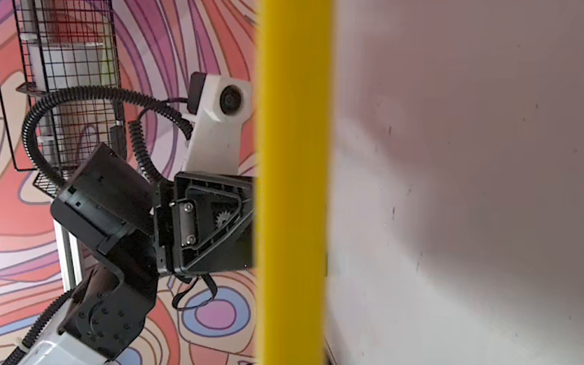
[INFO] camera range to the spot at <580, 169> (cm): 20.7
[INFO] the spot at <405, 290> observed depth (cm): 38.3
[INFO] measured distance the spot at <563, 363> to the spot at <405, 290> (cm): 17.2
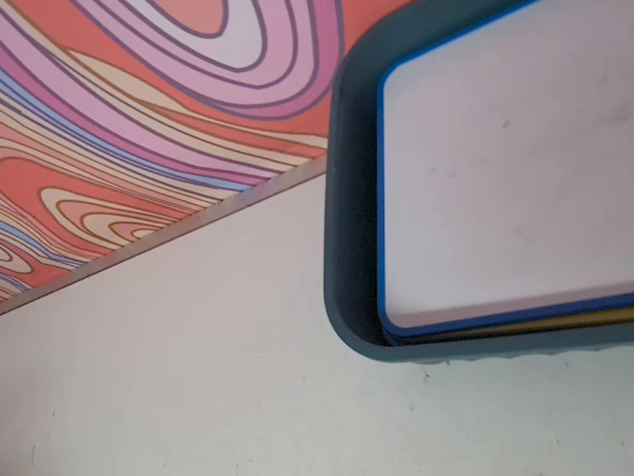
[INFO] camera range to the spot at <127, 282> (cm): 58.1
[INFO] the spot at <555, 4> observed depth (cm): 34.9
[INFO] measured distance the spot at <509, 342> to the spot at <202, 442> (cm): 28.9
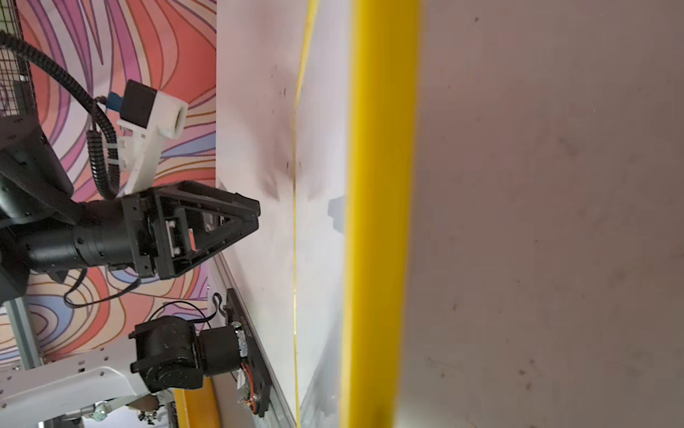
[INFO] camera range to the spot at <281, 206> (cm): 37.8
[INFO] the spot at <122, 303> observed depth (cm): 71.4
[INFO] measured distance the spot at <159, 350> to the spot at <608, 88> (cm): 48.6
